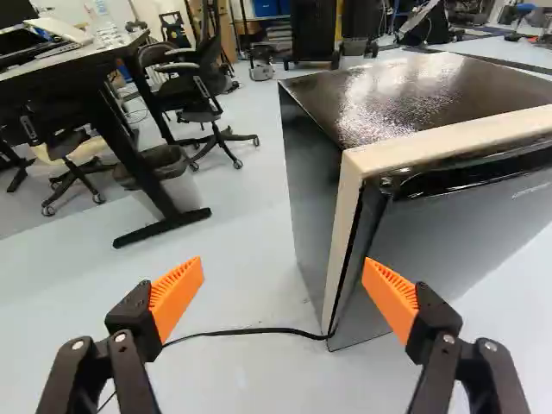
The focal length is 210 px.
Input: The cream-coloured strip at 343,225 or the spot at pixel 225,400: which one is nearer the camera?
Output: the cream-coloured strip at 343,225
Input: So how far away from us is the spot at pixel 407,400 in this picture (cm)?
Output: about 65.8 cm
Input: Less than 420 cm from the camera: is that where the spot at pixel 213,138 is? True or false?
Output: true
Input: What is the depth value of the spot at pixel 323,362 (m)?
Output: about 0.742 m
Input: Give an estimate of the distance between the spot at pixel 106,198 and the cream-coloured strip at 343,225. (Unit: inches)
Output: about 74.5 in
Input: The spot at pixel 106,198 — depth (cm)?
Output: about 153.9 cm
